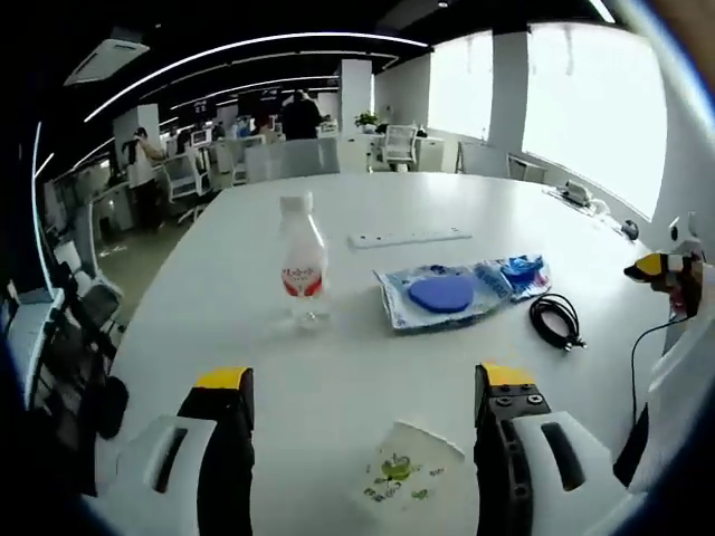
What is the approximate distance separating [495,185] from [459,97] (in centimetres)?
310.0

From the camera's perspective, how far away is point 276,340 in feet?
0.917

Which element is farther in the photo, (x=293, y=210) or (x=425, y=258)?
(x=425, y=258)

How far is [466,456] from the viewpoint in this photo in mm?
160

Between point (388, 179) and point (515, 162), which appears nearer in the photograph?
point (388, 179)

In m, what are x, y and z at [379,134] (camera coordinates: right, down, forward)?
(0.218, -1.924, 3.095)

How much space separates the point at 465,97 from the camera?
108.05 inches

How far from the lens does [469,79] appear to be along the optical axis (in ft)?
8.196

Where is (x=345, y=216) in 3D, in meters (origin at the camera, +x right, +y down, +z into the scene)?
(-0.047, -0.124, 0.586)

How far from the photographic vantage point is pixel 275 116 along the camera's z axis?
8.108 feet

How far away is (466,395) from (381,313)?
161 millimetres

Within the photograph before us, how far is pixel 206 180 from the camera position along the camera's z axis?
2265 millimetres

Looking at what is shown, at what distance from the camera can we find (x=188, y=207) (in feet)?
7.448

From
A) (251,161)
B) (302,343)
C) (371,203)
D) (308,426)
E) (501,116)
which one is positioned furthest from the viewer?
(501,116)

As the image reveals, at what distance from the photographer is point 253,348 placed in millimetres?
264

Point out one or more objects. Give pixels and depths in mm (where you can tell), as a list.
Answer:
- coiled black cable [556, 318]
- white power strip [408, 237]: 505 mm
- clear water bottle [302, 262]
- white table [369, 201]: 679 mm

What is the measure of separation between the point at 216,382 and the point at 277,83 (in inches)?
247.02

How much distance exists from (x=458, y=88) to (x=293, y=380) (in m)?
4.254
